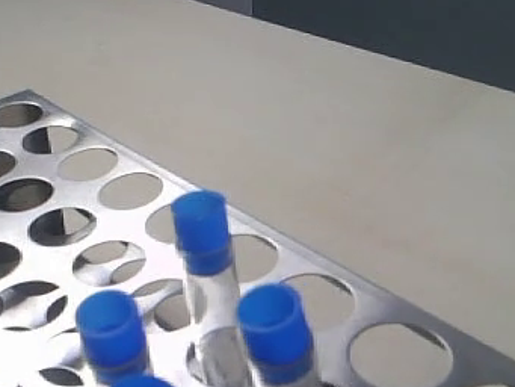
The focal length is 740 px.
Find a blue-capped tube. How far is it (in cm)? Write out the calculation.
Position in the image: (277, 334)
Edge pixels: (253, 384), (317, 369)
Span in pixels = √((317 - 253)² + (384 - 369)²) = 66 px
Actual span ≈ 1.1 cm
Depth = focal length × actual span / span in pixels = 740 × 1.1 / 66 = 12.3 cm
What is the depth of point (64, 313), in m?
0.193
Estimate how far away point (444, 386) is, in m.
0.156
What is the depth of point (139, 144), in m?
0.441
